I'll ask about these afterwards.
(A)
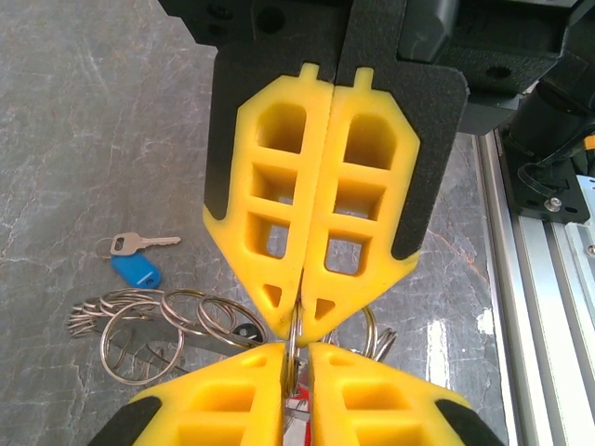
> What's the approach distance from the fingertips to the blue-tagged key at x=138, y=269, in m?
Approx. 0.163 meters.
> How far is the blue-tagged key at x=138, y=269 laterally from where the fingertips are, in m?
Left by 0.122 meters.
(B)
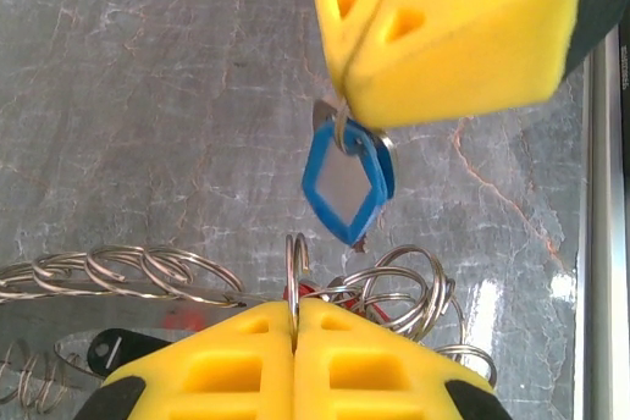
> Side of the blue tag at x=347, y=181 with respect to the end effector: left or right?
Right.
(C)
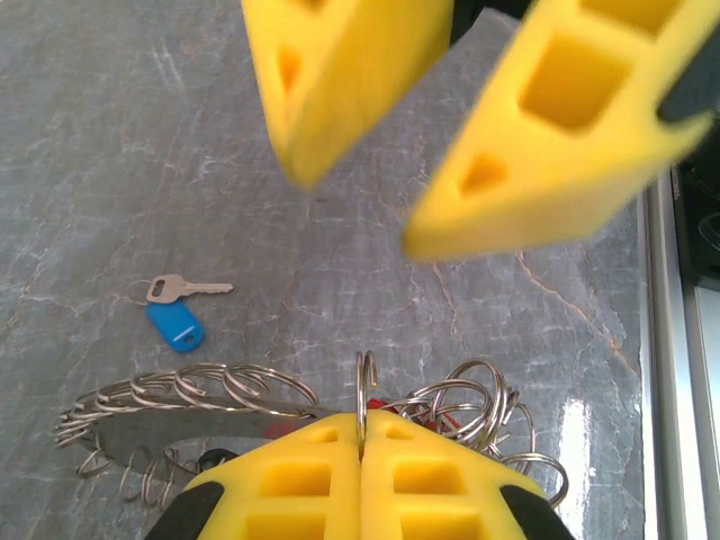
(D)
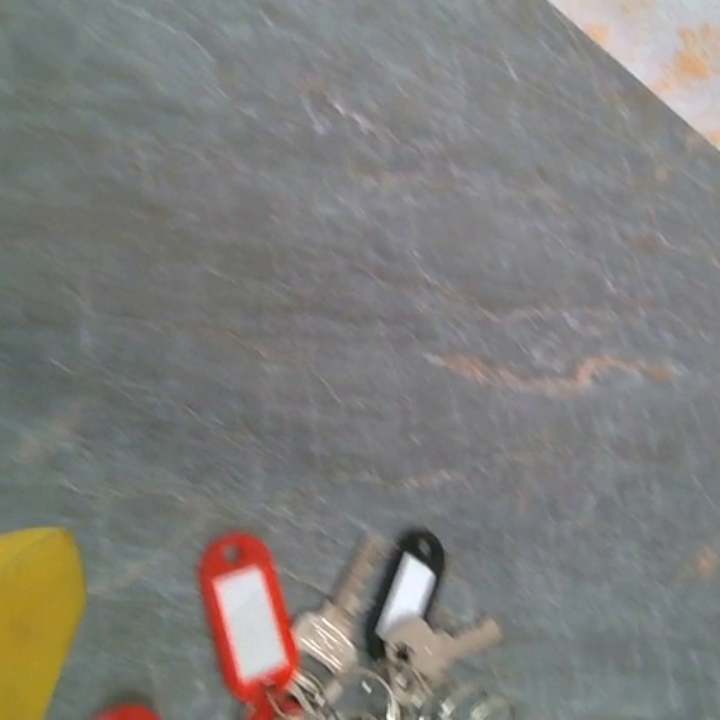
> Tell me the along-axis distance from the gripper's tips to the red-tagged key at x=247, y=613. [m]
Approx. 0.072 meters.
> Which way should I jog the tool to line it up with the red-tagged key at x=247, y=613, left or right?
Left.
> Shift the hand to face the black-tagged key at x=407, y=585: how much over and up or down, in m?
Left by 0.002 meters and down by 0.117 meters.
